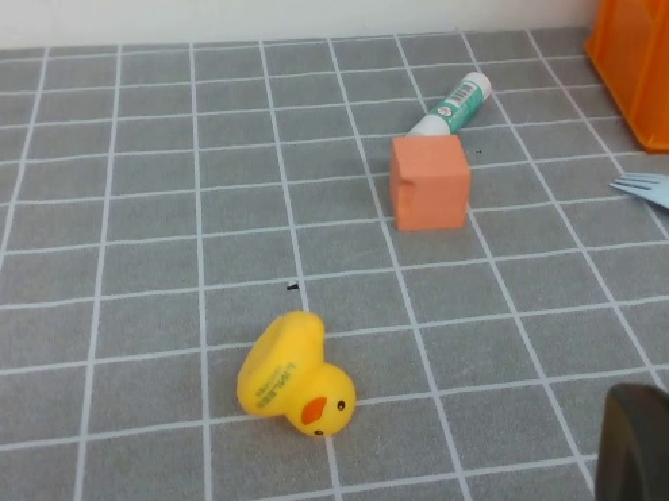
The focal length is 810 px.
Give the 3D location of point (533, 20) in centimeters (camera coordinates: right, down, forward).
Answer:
(15.3, -17.7, 62.7)

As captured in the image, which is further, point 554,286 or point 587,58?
point 587,58

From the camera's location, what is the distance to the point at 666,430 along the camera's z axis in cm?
9.5

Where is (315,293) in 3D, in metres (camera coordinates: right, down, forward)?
(-0.009, 0.022, 0.409)

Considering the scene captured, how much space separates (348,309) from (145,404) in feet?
0.345

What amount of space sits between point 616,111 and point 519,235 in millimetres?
154

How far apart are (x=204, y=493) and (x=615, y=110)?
37.0cm

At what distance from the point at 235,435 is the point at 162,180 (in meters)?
0.192

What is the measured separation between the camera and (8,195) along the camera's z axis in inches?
18.66

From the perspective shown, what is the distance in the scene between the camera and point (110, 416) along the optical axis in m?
0.354

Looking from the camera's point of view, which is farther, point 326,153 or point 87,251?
point 326,153

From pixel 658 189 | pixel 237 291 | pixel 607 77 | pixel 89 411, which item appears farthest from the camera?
pixel 607 77

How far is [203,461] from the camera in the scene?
33.6 centimetres

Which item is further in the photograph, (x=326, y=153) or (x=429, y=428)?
(x=326, y=153)

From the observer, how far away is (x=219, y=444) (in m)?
0.342

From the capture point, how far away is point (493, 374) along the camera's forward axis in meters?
0.369

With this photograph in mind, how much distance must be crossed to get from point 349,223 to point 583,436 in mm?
171

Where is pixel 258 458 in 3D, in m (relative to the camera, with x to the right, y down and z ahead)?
(-0.031, 0.085, 0.337)

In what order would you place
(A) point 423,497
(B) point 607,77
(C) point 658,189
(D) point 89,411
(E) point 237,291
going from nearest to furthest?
1. (A) point 423,497
2. (D) point 89,411
3. (E) point 237,291
4. (C) point 658,189
5. (B) point 607,77

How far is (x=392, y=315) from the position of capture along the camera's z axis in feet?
1.304

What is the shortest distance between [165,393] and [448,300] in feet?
0.467

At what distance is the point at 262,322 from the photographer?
0.394 meters

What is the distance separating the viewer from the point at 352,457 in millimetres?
337
